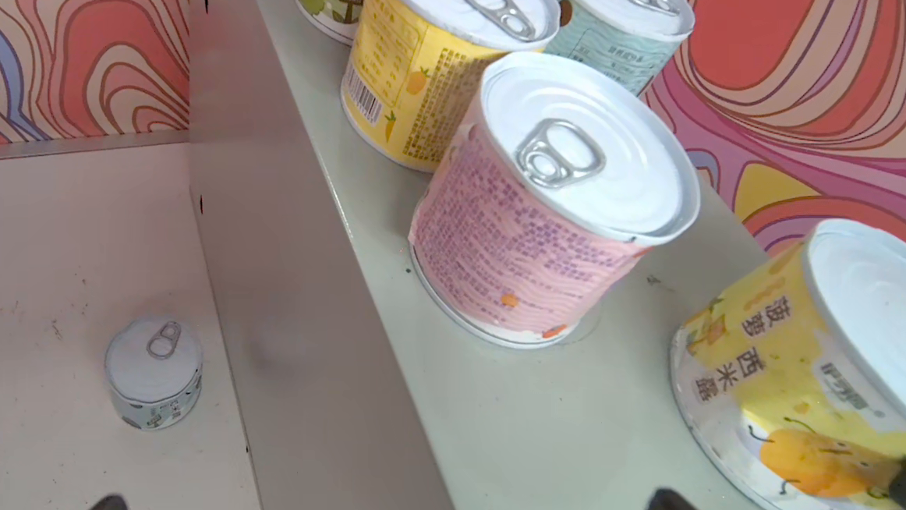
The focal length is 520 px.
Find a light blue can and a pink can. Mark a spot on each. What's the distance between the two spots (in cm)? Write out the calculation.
Light blue can: pixel (624, 15), depth ≈ 22.7 cm
Pink can: pixel (567, 184), depth ≈ 14.8 cm
Offset in the image plane ≈ 9.1 cm
Depth offset = 22.7 - 14.8 = 7.9 cm
Distance = √(offset in the image plane² + depth offset²) = √(9.1² + 7.9²) = 12.1 cm
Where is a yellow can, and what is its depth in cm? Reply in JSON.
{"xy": [458, 5], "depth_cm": 19.1}
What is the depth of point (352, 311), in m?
0.200
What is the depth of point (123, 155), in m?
0.617
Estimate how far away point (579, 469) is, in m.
0.166
